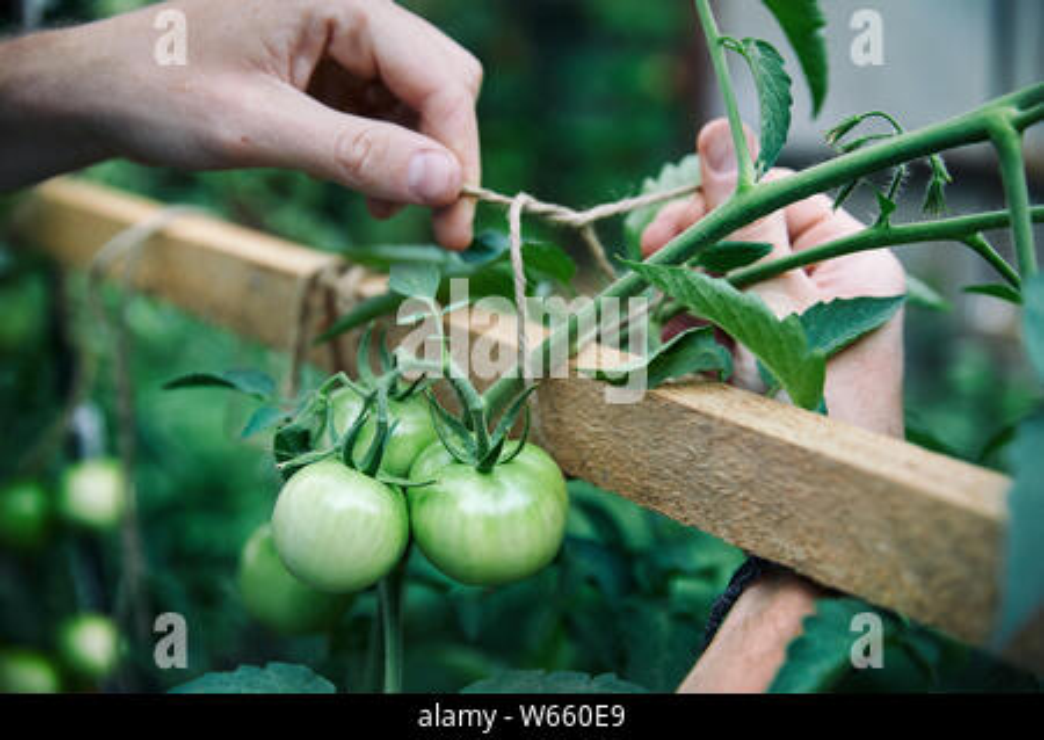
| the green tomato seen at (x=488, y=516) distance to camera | 0.527 m. |
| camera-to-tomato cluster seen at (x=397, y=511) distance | 0.540 m. |
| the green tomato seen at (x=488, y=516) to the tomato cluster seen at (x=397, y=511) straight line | 0.040 m. |
